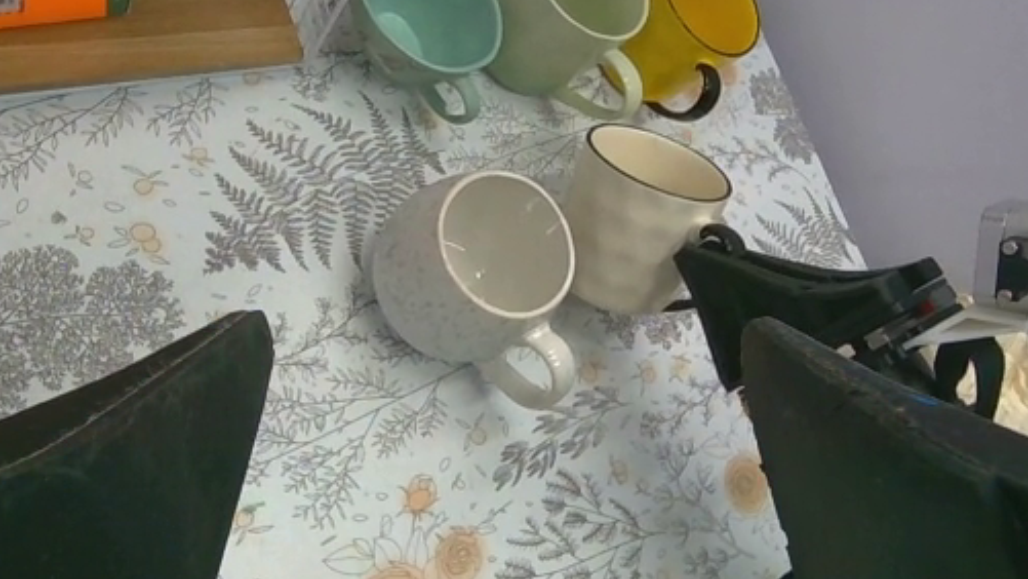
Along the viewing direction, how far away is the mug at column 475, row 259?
~0.449 m
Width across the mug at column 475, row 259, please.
~0.097 m
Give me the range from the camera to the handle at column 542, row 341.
~0.401 m
